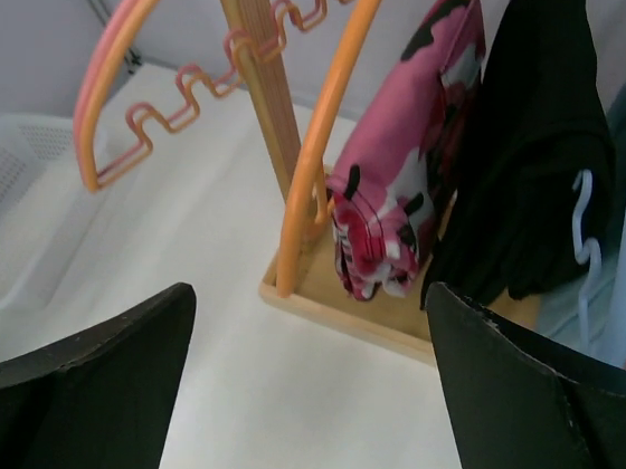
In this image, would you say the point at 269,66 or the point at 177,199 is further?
the point at 177,199

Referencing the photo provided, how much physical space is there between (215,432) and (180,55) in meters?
0.765

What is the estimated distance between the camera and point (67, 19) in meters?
0.881

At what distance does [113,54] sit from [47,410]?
270 millimetres

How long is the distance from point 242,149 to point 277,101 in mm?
397

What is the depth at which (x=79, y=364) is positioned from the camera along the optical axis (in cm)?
7.9

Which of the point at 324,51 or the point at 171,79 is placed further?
the point at 171,79

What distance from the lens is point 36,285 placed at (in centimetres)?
66.8

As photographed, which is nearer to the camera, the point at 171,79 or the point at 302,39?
the point at 302,39

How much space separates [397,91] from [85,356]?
0.278m

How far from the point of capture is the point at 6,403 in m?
0.059

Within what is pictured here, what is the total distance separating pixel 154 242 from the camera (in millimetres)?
748

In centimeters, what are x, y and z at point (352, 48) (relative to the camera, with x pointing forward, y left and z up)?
(21.8, -2.0, 9.3)

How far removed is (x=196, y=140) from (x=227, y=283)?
0.320m

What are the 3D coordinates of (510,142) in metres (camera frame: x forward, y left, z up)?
(0.292, -0.133, 0.062)

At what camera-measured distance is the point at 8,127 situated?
0.812 meters

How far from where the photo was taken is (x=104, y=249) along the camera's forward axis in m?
0.756

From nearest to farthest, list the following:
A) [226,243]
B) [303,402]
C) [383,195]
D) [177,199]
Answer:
[383,195] < [303,402] < [226,243] < [177,199]

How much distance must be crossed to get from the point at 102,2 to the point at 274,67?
72.2cm

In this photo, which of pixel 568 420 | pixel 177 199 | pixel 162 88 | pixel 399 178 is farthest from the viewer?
pixel 162 88

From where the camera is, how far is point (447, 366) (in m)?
0.127

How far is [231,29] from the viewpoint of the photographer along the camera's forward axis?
35.7 centimetres

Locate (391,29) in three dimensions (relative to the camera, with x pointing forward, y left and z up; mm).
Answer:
(652, -119, 310)
